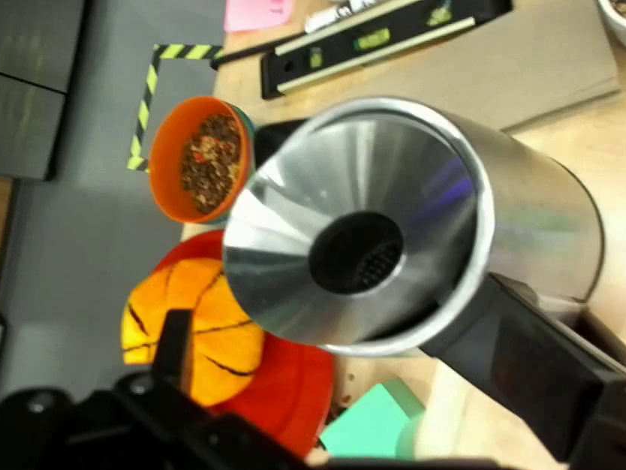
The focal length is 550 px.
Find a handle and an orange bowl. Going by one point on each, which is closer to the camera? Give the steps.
Handle: at (522, 360), depth ≈ 14.5 cm
Orange bowl: at (169, 166), depth ≈ 55.6 cm
Comparison: 14.5 < 55.6
Answer: handle
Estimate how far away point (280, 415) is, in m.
0.530
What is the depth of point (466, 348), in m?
0.221
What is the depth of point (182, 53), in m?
2.019
